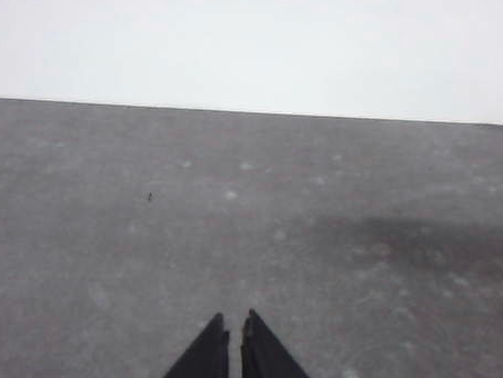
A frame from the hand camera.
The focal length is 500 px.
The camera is 220 mm above the table.
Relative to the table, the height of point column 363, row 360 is 0 mm.
